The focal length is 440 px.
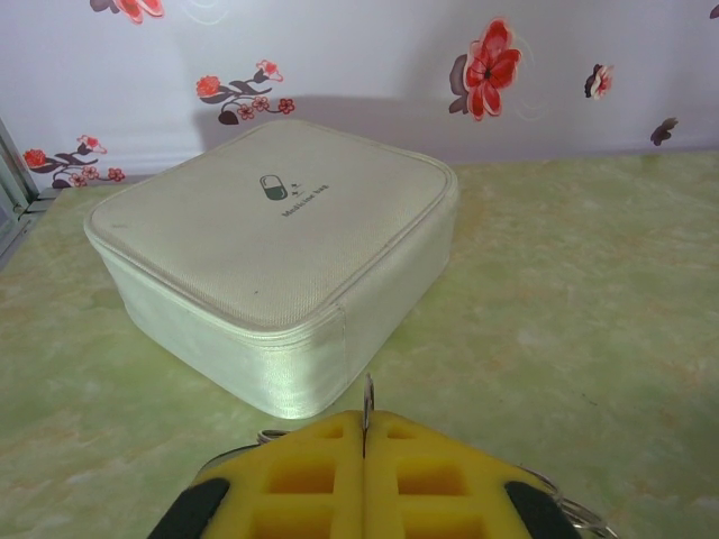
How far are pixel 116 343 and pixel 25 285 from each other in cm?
13.4

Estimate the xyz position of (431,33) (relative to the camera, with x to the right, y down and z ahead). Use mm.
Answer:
(85, -278, 517)

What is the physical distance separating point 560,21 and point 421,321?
0.416 metres

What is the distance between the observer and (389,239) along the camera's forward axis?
1.061 ft

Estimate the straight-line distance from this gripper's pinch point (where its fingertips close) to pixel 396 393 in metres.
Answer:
0.240

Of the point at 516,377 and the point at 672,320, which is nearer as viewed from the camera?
the point at 516,377

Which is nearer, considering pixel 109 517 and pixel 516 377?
pixel 109 517

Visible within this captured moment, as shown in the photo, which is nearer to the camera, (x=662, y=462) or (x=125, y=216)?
(x=662, y=462)

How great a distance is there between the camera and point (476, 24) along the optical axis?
51.6cm

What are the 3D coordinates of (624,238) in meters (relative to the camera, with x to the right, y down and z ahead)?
(0.286, -0.033, 0.474)

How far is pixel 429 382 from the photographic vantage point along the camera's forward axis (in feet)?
1.095

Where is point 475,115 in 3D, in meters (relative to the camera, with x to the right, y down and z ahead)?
(0.155, -0.205, 0.587)

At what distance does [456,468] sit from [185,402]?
0.294m

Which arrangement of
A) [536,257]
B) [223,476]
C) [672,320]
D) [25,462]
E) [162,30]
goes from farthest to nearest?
[162,30]
[536,257]
[672,320]
[25,462]
[223,476]

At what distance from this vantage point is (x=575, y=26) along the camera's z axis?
53.0 cm

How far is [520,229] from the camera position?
0.486 m

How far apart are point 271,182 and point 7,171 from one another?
1.307ft

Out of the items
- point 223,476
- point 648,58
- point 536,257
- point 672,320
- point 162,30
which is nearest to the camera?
point 223,476

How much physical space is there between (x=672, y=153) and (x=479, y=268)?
1.399 ft

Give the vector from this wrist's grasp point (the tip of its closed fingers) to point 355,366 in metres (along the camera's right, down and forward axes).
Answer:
(-0.004, 0.041, 0.226)

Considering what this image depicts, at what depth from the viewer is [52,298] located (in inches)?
15.75

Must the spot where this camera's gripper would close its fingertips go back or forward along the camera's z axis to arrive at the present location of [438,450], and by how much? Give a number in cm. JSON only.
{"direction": "back", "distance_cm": 2.2}

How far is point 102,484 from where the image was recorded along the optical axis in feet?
0.899

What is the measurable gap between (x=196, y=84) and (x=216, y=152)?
0.555 feet

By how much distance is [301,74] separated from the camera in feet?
1.740

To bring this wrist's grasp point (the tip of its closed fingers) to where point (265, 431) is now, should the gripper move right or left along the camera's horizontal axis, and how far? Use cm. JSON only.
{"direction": "left", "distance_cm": 6.2}

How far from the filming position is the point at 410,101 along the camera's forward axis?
56.6 centimetres
